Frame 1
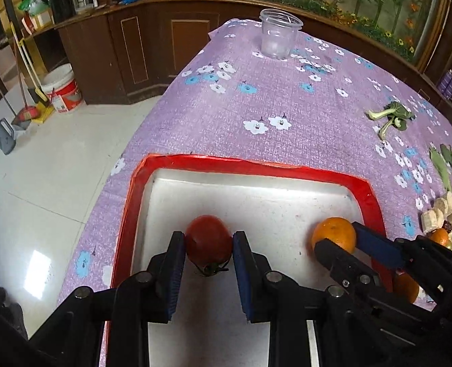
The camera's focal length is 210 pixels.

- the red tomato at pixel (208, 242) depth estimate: 117 millimetres
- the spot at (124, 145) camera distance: 1140 millimetres
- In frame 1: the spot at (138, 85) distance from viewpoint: 1240 millimetres
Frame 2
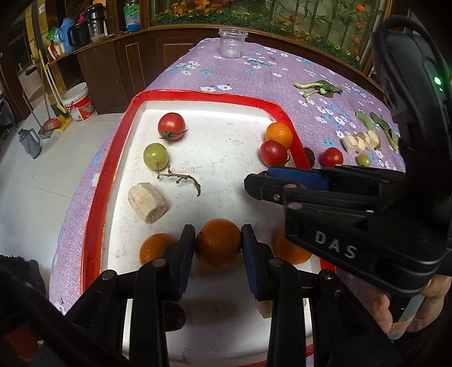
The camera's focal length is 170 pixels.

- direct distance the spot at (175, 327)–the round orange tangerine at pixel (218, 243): 71 millimetres
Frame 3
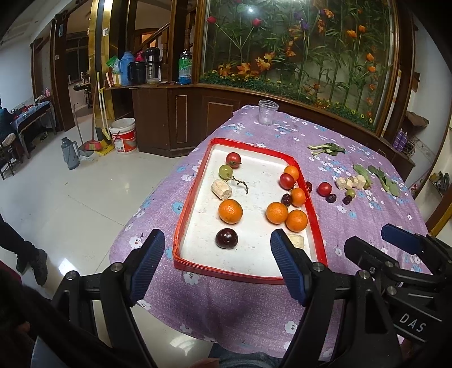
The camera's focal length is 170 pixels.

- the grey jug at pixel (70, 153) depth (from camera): 1388 millimetres
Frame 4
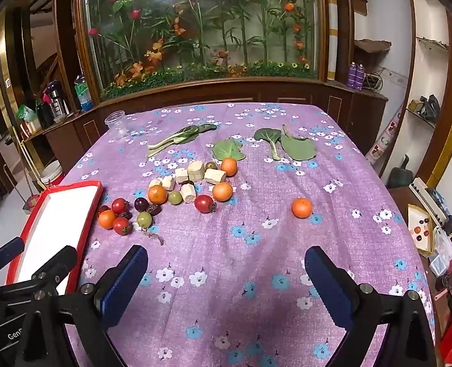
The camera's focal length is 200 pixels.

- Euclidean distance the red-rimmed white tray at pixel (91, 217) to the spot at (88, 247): 63 millimetres
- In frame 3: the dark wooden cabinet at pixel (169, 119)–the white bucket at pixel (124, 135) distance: 581 millimetres
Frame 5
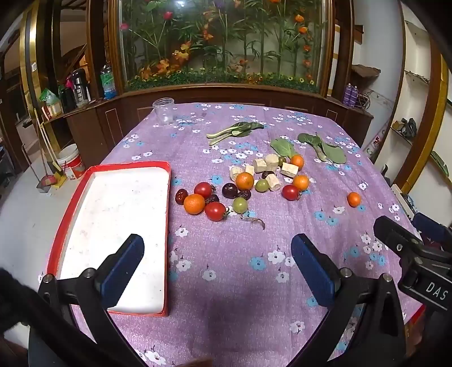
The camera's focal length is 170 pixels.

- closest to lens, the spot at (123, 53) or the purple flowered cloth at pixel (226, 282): the purple flowered cloth at pixel (226, 282)
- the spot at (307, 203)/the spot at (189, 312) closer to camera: the spot at (189, 312)
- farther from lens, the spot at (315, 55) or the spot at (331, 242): the spot at (315, 55)
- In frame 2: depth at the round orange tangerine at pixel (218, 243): 104 millimetres
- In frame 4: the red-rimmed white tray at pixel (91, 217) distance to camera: 315 millimetres
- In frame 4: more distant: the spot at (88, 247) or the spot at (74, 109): the spot at (74, 109)
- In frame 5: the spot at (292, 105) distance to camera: 1307 millimetres
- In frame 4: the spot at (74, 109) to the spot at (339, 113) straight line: 2209 millimetres
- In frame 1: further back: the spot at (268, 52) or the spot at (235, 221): the spot at (268, 52)
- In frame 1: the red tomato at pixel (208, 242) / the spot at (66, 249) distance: 1083 millimetres
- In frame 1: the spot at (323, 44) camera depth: 416 millimetres
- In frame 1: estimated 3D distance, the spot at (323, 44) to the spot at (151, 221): 577 millimetres
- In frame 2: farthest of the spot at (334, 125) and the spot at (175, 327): the spot at (334, 125)
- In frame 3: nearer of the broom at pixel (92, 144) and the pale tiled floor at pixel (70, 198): the pale tiled floor
